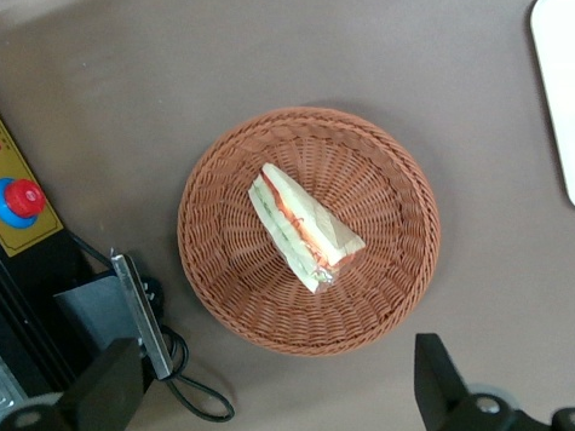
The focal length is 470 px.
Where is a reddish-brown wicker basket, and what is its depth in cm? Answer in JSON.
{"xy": [343, 160], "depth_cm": 54.2}
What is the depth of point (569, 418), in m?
0.099
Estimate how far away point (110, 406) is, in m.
0.123
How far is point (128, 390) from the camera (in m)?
0.136
